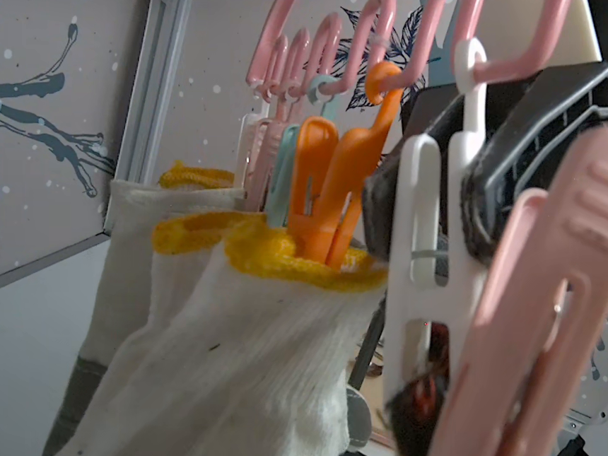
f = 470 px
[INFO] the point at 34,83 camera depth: 737 mm
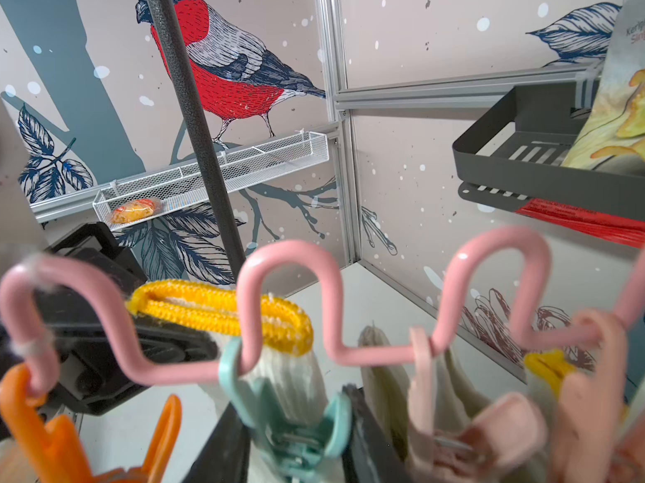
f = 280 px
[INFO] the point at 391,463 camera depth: 65 mm
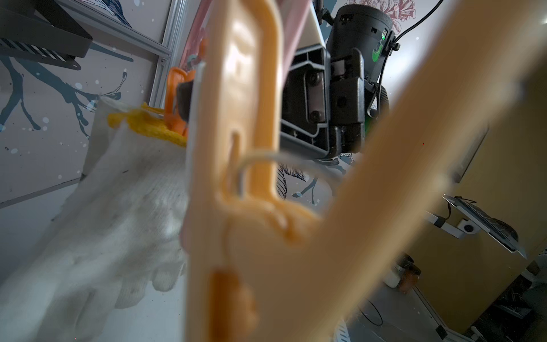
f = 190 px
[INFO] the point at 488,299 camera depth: 939 mm
